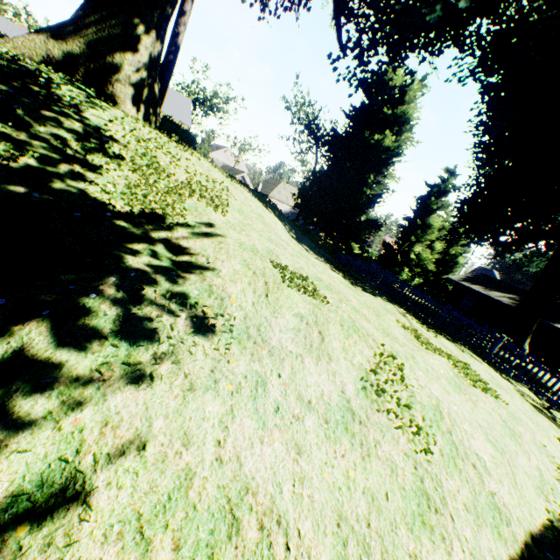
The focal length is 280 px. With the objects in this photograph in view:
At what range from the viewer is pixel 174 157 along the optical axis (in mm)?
8898

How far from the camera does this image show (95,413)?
2748mm

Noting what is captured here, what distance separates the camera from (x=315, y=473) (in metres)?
3.38

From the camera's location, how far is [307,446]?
3.54m

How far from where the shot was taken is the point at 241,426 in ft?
10.8

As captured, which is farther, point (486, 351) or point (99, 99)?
point (486, 351)

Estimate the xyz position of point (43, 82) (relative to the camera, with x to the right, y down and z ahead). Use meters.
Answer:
(-6.32, -5.27, 7.48)

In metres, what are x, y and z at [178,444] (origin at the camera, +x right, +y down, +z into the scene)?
(-1.03, 1.68, 2.87)

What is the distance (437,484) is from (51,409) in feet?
16.5

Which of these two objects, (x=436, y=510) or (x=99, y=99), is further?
(x=99, y=99)

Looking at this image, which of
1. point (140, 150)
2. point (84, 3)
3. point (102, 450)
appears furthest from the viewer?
point (84, 3)

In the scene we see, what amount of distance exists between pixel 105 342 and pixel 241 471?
2.10 meters

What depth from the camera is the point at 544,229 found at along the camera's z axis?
23672 millimetres

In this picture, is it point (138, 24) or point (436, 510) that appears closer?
point (436, 510)

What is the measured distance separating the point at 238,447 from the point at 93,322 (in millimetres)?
2267

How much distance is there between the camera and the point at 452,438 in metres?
4.85

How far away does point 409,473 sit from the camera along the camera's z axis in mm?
4047

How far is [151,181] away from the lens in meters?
6.94

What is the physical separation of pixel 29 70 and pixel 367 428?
1148 centimetres

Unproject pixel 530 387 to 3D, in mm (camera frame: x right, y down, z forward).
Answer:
(9988, 4271, 11156)

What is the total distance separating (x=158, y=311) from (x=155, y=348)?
24.6 inches

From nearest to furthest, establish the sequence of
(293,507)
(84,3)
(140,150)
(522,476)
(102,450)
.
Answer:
(102,450) < (293,507) < (522,476) < (140,150) < (84,3)

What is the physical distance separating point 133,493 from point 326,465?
7.15 feet
